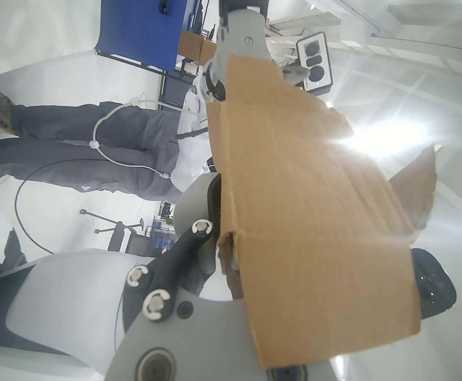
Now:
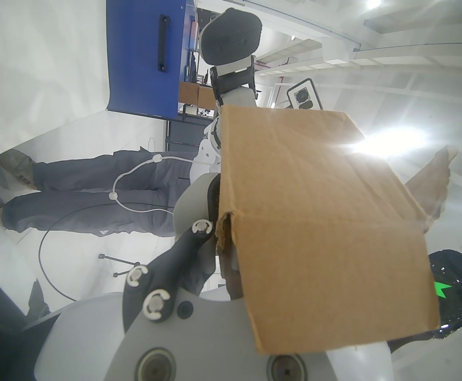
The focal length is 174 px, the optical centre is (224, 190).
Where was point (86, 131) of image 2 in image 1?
[71, 75]
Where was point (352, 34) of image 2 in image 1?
[373, 17]
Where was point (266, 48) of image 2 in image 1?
[282, 12]
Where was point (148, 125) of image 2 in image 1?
[141, 78]
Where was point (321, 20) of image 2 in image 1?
out of view
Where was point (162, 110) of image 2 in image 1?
[158, 61]
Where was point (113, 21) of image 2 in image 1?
out of view
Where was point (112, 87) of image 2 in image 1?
[103, 25]
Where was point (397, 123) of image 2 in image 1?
[396, 121]
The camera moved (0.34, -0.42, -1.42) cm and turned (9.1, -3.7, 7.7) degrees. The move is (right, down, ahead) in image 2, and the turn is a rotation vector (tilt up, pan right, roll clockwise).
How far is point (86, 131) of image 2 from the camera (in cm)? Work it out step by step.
Match in image 1: (71, 75)
Lens distortion: too large to triangulate
Depth ≈ 136.2 cm
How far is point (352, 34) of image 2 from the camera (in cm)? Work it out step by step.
Match in image 1: (373, 17)
Lens distortion: too large to triangulate
Depth ≈ 427.3 cm
